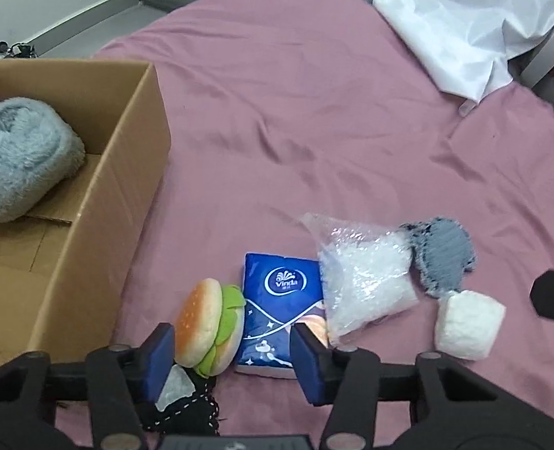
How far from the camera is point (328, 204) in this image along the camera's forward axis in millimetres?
282

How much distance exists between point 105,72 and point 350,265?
19.8 cm

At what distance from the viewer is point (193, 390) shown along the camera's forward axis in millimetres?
191

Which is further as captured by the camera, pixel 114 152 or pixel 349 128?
pixel 349 128

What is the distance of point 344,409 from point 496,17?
0.695 meters

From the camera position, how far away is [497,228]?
0.297m

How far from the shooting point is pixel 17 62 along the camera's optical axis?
21.0cm

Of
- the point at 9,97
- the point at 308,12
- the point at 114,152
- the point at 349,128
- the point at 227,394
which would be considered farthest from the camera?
the point at 308,12

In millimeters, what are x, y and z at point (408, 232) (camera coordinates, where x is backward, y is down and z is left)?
(-260, 4, -93)

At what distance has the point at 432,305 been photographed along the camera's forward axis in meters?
0.247

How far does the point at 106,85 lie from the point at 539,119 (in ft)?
1.650

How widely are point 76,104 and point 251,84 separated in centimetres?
17.3

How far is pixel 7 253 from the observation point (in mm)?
226

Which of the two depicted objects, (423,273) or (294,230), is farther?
(294,230)

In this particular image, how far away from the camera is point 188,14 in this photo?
0.434 m

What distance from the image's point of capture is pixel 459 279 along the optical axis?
0.247m

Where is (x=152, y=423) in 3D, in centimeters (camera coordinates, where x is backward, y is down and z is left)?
(-17.9, 10.7, 6.4)

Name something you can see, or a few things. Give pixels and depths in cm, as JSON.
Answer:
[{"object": "fluffy grey-blue ball", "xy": [14, 159], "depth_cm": 19.3}, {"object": "white wad", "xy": [468, 326], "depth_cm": 21.1}, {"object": "bed", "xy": [315, 102], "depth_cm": 35.3}, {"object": "plush burger", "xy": [208, 321], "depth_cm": 17.8}, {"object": "cardboard box", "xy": [114, 226], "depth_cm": 18.6}, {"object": "blue tissue pack", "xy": [279, 308], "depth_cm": 21.4}]
